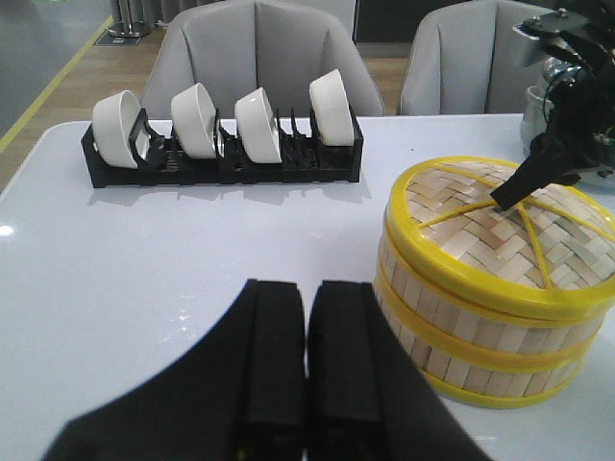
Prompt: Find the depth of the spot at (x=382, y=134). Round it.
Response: Around 87 centimetres

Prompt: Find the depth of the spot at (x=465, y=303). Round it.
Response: Around 39 centimetres

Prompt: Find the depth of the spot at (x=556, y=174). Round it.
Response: Around 38 centimetres

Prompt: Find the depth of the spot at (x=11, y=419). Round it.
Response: Around 42 centimetres

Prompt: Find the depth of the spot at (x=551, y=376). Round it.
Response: Around 42 centimetres

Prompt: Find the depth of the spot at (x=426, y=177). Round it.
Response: Around 48 centimetres

